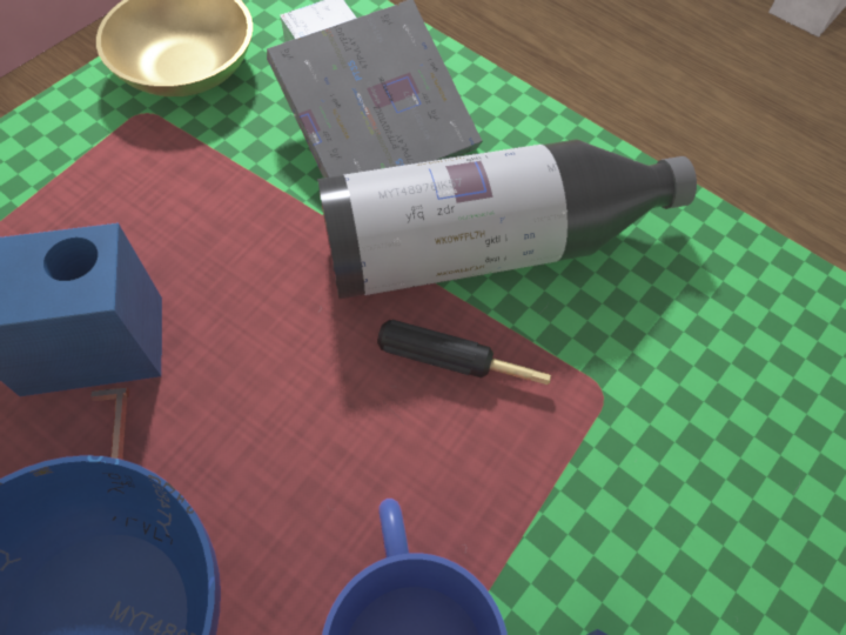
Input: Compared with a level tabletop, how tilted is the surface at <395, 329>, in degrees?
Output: 6
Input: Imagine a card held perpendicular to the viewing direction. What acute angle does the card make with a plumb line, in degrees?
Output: 61
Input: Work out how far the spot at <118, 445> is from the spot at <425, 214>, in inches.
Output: 8.0
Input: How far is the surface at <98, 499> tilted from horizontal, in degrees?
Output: 59
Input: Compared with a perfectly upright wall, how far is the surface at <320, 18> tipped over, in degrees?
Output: 90
